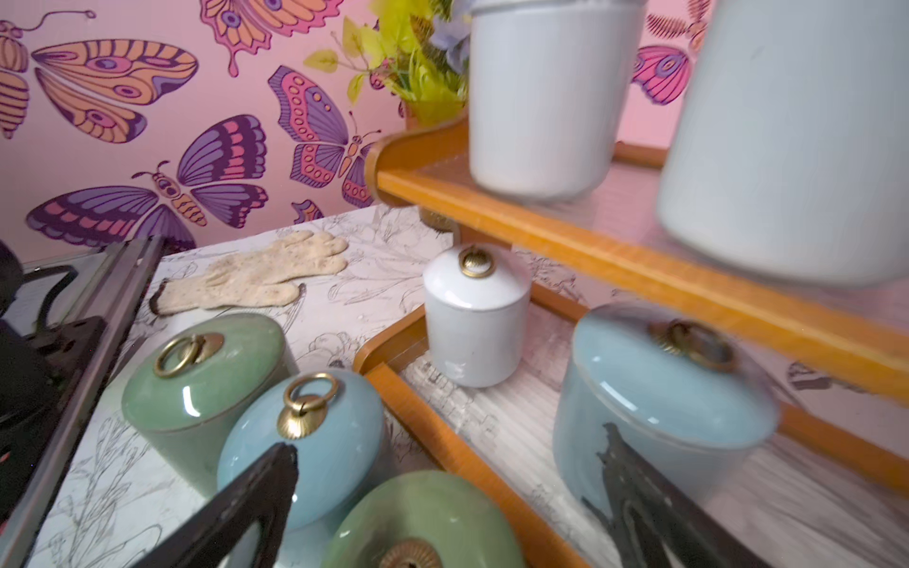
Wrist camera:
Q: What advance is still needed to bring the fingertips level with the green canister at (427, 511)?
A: About 0.9 centimetres.
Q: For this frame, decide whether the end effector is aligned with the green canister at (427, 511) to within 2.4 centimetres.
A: Nope.
